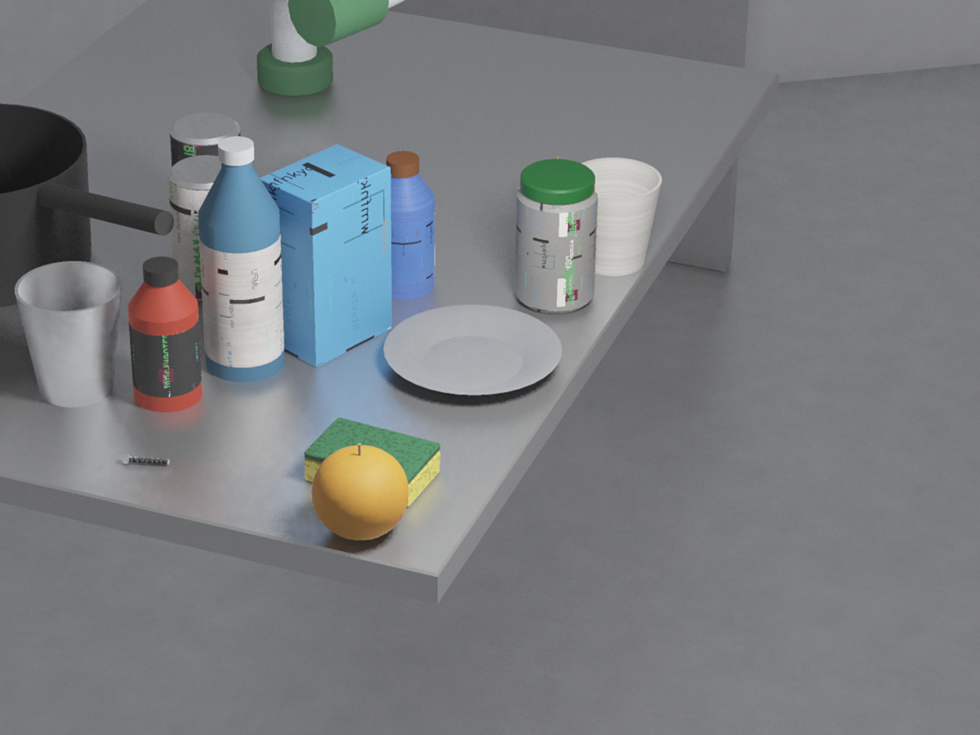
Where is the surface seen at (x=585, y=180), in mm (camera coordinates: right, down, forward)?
(86, -169, 2339)

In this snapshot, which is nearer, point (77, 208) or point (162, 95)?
point (77, 208)

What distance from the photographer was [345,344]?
7.597 ft

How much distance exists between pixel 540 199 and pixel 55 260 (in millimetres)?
454

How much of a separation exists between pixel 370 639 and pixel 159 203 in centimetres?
105.1

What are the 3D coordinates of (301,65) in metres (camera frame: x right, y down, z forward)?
(-0.201, -0.322, 2.768)

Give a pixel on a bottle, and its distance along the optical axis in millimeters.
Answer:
(411,228), 2368 millimeters

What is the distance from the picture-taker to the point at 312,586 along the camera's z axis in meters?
3.563

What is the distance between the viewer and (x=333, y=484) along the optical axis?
6.665 feet

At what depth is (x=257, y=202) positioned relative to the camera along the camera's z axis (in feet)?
7.231

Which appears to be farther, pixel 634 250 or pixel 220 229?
pixel 634 250

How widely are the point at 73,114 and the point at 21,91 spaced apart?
1943mm

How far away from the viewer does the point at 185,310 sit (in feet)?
7.201

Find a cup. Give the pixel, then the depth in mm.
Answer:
(71, 329), 2184 mm

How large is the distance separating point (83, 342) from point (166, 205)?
39.3cm

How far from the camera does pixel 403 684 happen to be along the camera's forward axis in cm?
337.8

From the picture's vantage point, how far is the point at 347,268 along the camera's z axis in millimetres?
2280

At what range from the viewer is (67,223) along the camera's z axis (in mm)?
2391

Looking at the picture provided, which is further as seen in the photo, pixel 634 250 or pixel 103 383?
pixel 634 250
